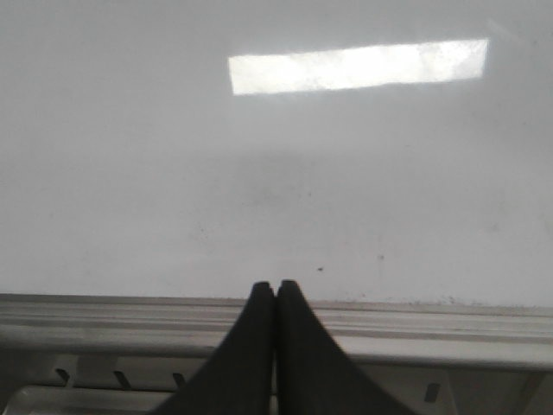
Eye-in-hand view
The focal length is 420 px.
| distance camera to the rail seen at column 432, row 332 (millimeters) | 170 |
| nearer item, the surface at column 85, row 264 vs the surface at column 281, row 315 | surface at column 281, row 315 |
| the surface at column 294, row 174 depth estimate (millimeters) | 181 |
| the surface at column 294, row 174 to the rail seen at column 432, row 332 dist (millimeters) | 85 |
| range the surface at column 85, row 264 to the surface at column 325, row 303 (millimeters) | 105 |
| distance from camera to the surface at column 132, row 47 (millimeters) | 193 |
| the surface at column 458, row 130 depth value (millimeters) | 178 |
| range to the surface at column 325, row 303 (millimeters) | 176 |
